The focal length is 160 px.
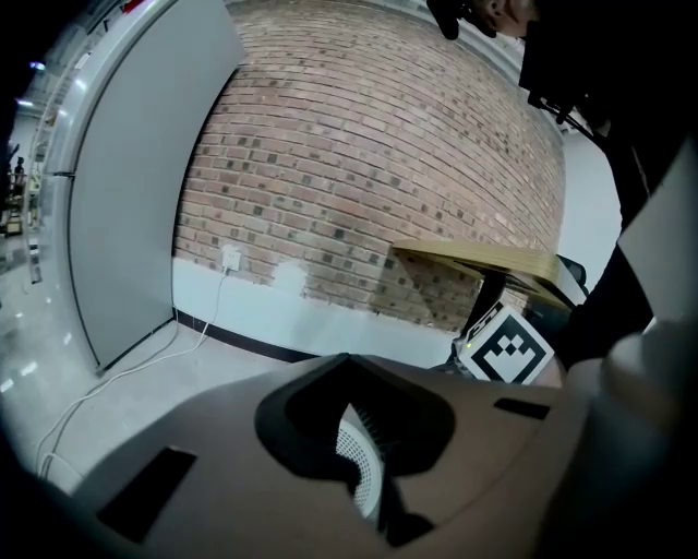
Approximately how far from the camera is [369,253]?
2.370ft

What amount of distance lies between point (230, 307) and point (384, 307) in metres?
0.754

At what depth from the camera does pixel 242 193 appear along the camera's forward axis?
60.3cm

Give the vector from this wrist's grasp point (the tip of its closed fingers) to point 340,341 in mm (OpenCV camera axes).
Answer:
(-41, 275, 684)

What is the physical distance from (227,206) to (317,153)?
18.16 inches

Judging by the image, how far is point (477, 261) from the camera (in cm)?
25.5

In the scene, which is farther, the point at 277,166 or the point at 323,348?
the point at 323,348

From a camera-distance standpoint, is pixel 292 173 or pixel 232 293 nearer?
pixel 292 173

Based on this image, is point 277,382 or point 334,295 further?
point 334,295

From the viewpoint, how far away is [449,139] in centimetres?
60.9

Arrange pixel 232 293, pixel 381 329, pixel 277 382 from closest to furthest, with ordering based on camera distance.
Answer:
pixel 277 382, pixel 232 293, pixel 381 329

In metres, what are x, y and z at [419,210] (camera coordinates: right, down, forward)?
(0.331, -0.303, 0.692)

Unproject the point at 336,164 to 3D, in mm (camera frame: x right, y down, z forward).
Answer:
(-46, -470, 613)

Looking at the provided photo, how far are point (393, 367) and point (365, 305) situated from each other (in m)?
0.708

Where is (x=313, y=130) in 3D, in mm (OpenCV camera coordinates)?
(-145, -627, 564)

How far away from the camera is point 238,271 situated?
26.84 inches

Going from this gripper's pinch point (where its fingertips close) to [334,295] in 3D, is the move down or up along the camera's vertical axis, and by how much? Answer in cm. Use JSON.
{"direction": "down", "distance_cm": 3.6}

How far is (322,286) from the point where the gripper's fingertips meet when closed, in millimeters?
642

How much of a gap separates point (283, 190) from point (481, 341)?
2.494 feet

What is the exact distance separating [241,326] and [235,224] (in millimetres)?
486

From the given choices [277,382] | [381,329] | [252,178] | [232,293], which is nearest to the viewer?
[277,382]

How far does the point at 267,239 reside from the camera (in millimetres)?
664

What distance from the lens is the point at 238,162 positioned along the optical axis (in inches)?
22.15

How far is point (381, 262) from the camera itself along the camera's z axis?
29.05 inches

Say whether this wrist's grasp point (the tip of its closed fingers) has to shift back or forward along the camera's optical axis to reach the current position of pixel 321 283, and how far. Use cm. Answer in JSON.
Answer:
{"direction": "forward", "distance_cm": 62.6}

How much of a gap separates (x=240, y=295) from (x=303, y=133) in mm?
782

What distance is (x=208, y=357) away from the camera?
0.574 meters
